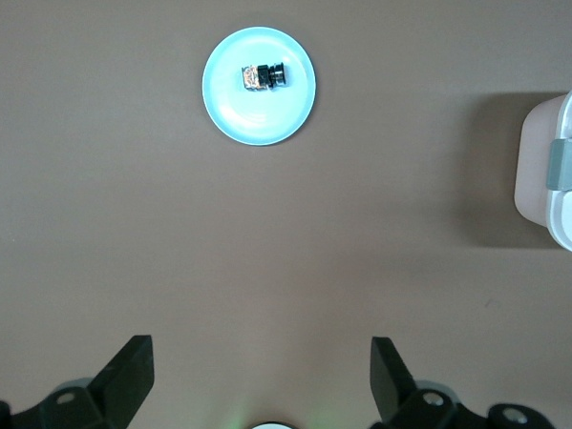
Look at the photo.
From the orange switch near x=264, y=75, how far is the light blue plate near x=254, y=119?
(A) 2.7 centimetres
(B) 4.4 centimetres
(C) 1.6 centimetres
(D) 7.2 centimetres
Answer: D
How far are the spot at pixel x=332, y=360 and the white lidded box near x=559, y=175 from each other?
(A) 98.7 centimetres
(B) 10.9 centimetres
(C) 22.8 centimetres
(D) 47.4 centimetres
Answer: D
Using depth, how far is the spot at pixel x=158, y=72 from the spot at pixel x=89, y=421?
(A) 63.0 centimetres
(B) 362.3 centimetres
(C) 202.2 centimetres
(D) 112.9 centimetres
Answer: A
